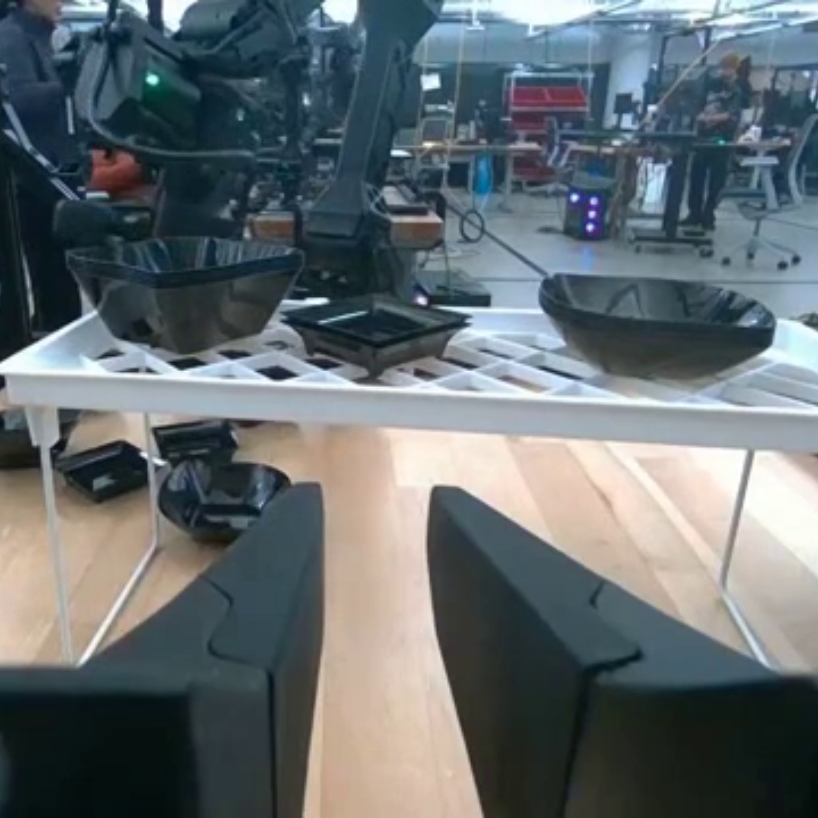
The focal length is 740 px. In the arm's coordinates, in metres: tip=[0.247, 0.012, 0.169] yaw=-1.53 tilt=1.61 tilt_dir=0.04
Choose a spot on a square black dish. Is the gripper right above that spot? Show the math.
Square black dish: at (373, 330)
Where the gripper would land: below the image
Error right in the image ≈ 0.017 m
Error up in the image ≈ 0.211 m
Image right, in the arm's axes = (cos(yaw), sin(yaw)) = (cos(-1.53), sin(-1.53)) = (0.041, -0.999)
Image up, in the arm's axes = (-sin(yaw), cos(yaw)) = (0.999, 0.041)
Move = error right * image right + error up * image up = 0.017 * (0.041, -0.999) + 0.211 * (0.999, 0.041) = (0.211, -0.008) m
New position = tip + move = (0.247, 0.012) + (0.211, -0.008) = (0.458, 0.004) m
Length of the move = sqrt(0.211^2 + (-0.008)^2) = 0.211 m
Lined up (within 0.02 m)? 0.211 >= 0.02, so no
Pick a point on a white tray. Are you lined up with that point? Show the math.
White tray: at (807, 398)
Where the gripper would land: below the image
Error right in the image ≈ 0.174 m
Error up in the image ≈ 0.159 m
Image right, in the arm's axes = (cos(yaw), sin(yaw)) = (cos(-1.53), sin(-1.53)) = (0.041, -0.999)
Image up, in the arm's axes = (-sin(yaw), cos(yaw)) = (0.999, 0.041)
Move = error right * image right + error up * image up = 0.174 * (0.041, -0.999) + 0.159 * (0.999, 0.041) = (0.166, -0.167) m
New position = tip + move = (0.247, 0.012) + (0.166, -0.167) = (0.413, -0.155) m
Length of the move = sqrt(0.166^2 + (-0.167)^2) = 0.235 m
Lined up (within 0.02 m)? 0.235 >= 0.02, so no
